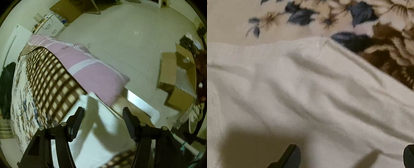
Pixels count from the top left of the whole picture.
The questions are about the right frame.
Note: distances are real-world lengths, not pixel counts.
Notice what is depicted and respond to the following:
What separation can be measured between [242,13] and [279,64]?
11.9 cm

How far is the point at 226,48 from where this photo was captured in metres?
0.193

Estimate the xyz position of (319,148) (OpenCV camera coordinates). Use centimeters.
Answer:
(0.7, 6.5, 15.5)

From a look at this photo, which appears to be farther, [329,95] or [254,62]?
[254,62]

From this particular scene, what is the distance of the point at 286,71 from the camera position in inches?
6.87

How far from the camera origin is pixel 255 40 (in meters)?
0.191

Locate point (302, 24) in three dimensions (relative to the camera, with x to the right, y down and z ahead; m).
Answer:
(-0.013, -0.074, 0.189)

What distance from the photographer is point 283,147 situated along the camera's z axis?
0.157 m

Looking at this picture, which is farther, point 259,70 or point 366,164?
point 259,70

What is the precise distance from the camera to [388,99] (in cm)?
14.6

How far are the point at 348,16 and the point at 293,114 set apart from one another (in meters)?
0.137

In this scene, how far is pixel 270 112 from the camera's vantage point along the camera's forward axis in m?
0.168

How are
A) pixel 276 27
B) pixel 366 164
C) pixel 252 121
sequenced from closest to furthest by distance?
pixel 366 164 → pixel 252 121 → pixel 276 27

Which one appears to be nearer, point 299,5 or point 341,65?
point 341,65

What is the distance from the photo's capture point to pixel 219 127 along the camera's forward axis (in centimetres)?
17.4

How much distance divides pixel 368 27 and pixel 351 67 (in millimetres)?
63

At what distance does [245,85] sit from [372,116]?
14.6cm

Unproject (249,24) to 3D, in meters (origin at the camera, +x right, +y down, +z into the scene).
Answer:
(-0.090, -0.084, 0.203)

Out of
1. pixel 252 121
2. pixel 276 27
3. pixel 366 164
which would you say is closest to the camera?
pixel 366 164

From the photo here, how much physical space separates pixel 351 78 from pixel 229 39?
17.4cm

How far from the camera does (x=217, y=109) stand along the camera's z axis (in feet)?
0.588

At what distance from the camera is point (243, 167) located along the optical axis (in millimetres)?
154

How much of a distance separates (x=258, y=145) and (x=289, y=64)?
9.3cm
